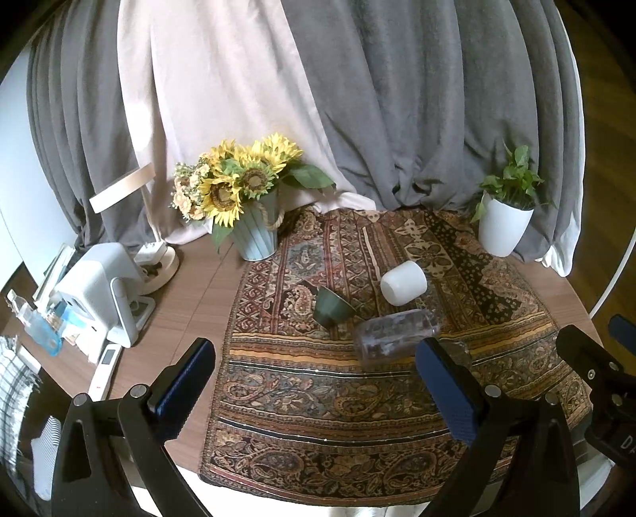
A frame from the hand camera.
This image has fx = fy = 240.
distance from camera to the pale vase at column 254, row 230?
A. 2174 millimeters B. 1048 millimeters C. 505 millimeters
C
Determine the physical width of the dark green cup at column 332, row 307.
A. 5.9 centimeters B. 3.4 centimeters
A
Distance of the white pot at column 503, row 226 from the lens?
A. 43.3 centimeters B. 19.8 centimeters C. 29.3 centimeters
A
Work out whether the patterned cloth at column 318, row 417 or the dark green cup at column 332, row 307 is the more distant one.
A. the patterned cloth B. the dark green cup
B
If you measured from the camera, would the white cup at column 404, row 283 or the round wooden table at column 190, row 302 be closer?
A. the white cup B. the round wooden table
A
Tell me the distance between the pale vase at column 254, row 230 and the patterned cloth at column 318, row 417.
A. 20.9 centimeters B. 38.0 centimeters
B
